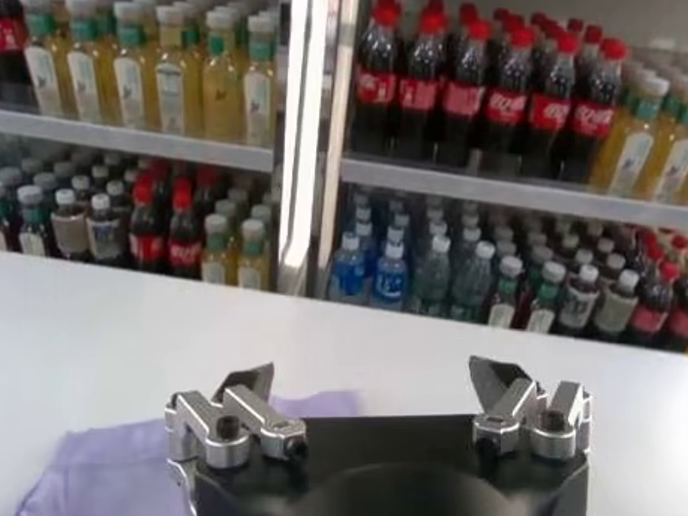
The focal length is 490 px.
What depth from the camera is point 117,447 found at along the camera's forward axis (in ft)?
0.744

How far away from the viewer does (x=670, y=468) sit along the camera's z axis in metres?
0.251

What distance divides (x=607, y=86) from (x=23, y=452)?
0.837 metres

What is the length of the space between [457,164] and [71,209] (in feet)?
2.376

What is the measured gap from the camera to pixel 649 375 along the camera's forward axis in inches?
12.40

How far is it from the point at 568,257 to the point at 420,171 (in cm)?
38.3

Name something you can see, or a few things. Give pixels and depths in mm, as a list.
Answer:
- shirt (104, 465): 219 mm

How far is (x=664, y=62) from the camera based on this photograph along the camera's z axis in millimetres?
898

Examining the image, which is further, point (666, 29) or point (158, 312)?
point (666, 29)

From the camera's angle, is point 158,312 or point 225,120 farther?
point 225,120

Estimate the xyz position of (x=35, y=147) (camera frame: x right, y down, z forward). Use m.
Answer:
(-0.689, -0.246, 1.117)

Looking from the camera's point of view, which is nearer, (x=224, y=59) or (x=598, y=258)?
(x=224, y=59)

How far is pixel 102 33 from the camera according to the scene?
82.4 cm

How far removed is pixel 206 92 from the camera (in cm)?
83.3

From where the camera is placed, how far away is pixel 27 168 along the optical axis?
1.040 meters

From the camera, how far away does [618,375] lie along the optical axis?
0.312 metres

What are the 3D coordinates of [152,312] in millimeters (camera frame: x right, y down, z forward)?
(-120, 34, 312)

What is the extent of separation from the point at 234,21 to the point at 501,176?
508 mm
